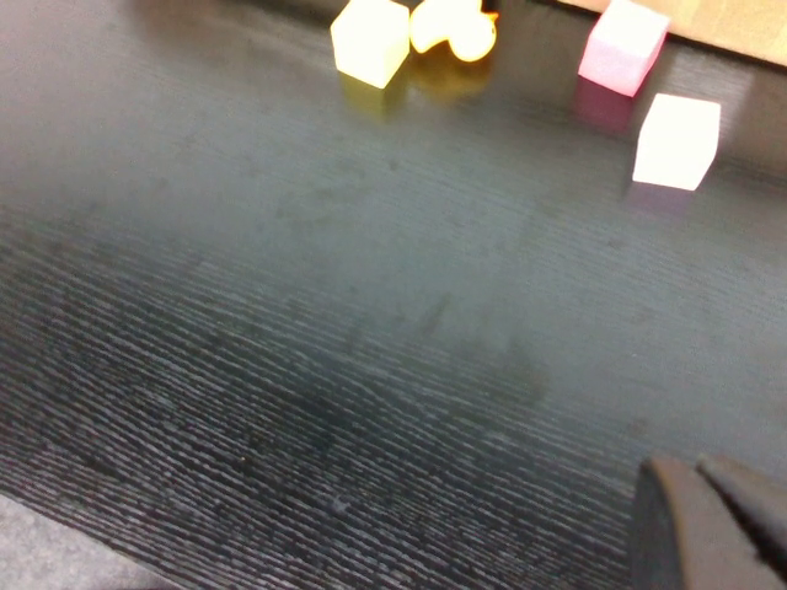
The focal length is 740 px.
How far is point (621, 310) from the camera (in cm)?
42.2
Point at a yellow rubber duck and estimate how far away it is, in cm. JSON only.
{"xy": [454, 25], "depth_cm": 48.9}
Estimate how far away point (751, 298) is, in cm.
42.4
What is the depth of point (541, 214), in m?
0.449
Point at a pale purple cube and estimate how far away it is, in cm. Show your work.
Pixel: (675, 140)
Opposite edges: (670, 187), (685, 98)
Size in pixels = sqrt((685 - 670)**2 + (187 - 98)**2) = 90 px
True size ~ 5.2 cm
Distance from the camera = focal length * true size / size in pixels = 740 * 5.2 / 90 = 42.8 cm
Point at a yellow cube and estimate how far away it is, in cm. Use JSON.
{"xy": [370, 41], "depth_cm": 47.0}
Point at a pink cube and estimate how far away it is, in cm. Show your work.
Pixel: (624, 46)
Opposite edges: (590, 32), (654, 60)
Size in pixels = sqrt((654 - 590)**2 + (60 - 32)**2) = 70 px
True size ~ 4.4 cm
Distance from the camera = focal length * true size / size in pixels = 740 * 4.4 / 70 = 46.5 cm
